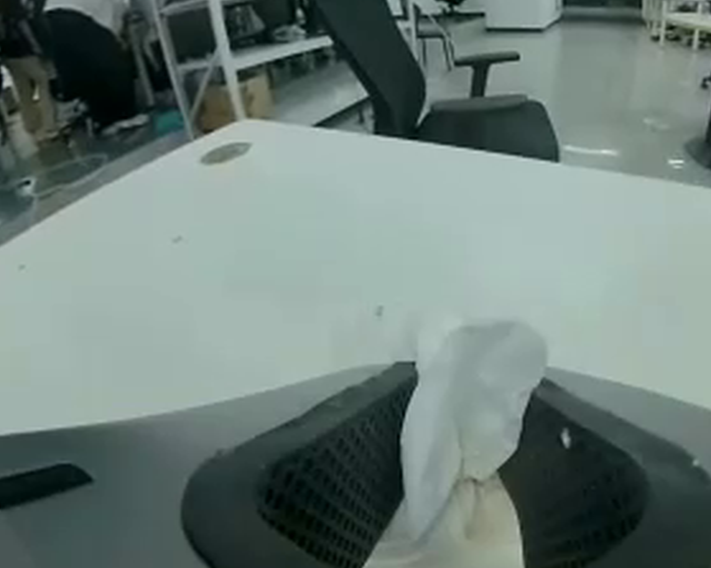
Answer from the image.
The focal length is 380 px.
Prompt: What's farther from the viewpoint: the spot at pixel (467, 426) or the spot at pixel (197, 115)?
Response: Probably the spot at pixel (197, 115).

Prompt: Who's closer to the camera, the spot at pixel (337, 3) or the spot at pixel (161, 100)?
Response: The spot at pixel (337, 3), it seems.

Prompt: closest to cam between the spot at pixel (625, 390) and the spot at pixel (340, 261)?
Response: The spot at pixel (625, 390), by the look of it.

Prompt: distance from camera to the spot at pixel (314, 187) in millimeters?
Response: Somewhere near 315 mm.

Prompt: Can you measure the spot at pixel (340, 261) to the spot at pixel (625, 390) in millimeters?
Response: 166 mm or so.

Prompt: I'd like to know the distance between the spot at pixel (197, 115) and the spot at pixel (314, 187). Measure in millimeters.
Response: They're about 2371 mm apart.

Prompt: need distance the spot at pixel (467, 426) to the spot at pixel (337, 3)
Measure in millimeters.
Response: About 1071 mm, straight-line.

